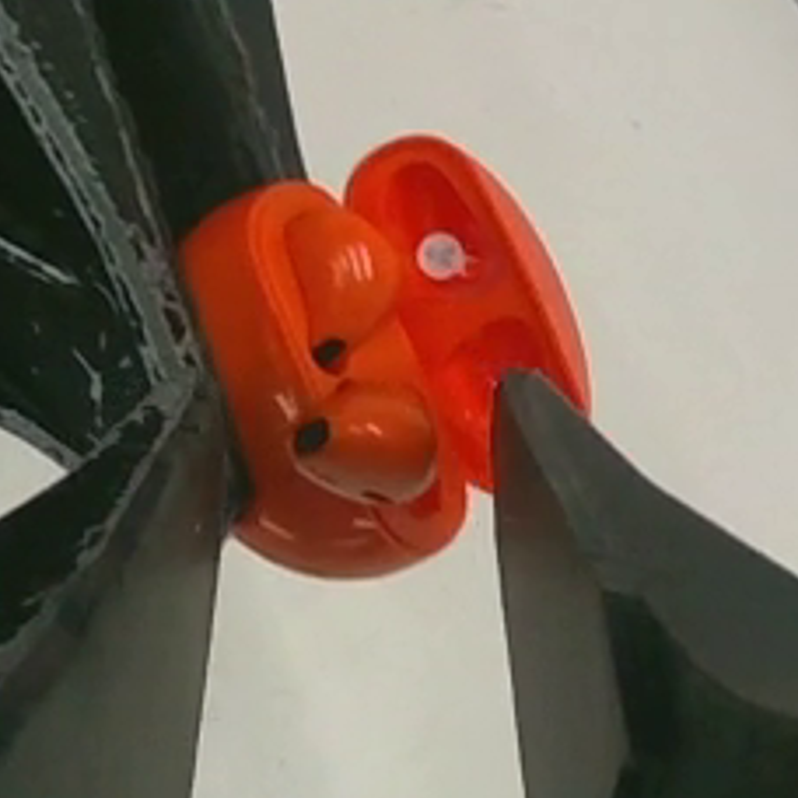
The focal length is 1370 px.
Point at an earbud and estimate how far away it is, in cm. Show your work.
Location: (362, 446)
Endpoints: (292, 444), (435, 444)
Apparent size = 435 − 292 = 143 px
Physical size ≈ 1.7 cm
Depth = focal length × physical size ÷ apparent size = 1370 × 1.7 ÷ 143 = 16.3 cm
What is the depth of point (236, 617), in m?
0.40
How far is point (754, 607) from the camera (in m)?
0.08
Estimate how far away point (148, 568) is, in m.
0.10
